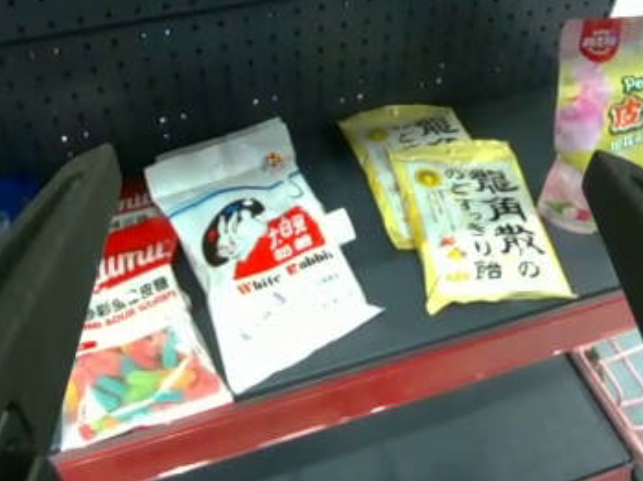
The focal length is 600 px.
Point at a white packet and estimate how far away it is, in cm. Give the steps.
Location: (231, 192)
Endpoints: (202, 147), (308, 354)
Size in the image = sqrt((308 - 202)^2 + (354 - 147)^2) = 233 px
Physical size: about 21.5 cm
Depth = focal length * physical size / size in the image = 600 * 21.5 / 233 = 55.4 cm
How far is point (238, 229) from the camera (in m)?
0.529
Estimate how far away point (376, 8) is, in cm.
60.8
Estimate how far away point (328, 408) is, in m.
0.497
